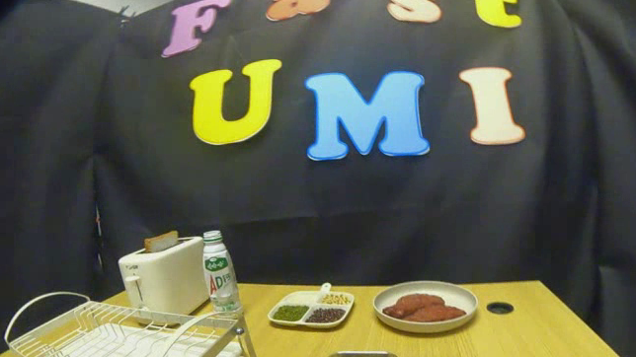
The plastic bottle at x=220, y=272 lies at roughly 578 millimeters from the camera.
The white toaster at x=164, y=278 sits 549 millimeters from the camera.
The plastic bottle at x=220, y=272 and pixel x=376, y=31 are 867 millimeters apart.
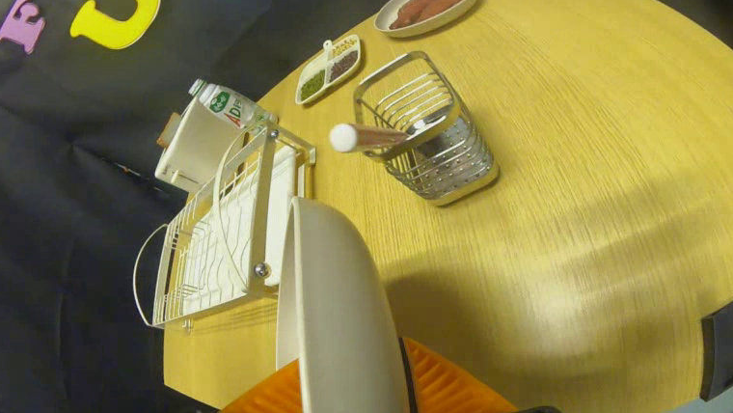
The bench at x=615, y=197 lies at roughly 173 millimeters from the camera.
Pixel x=565, y=225 sits 193 millimeters from the camera.
The bench at x=615, y=197 and the spoon at x=374, y=138 are 176 millimeters apart.
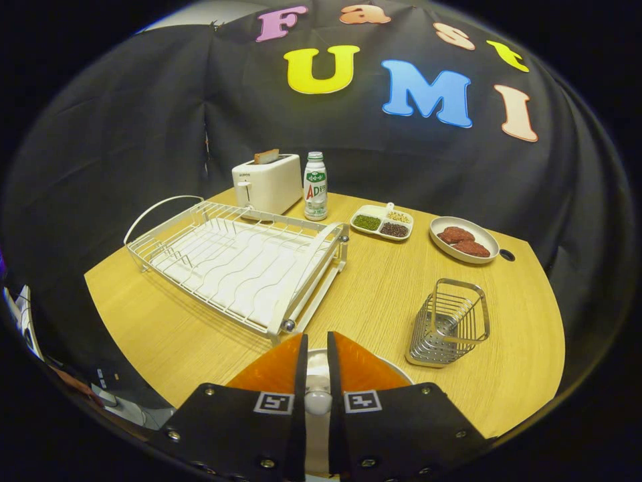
The bottle at x=315, y=186 lies at roughly 509 millimeters from the camera.
The toaster at x=267, y=183 sits 488 millimeters from the camera.
The basket at x=449, y=323 and the toaster at x=267, y=183 are 485 millimeters apart.
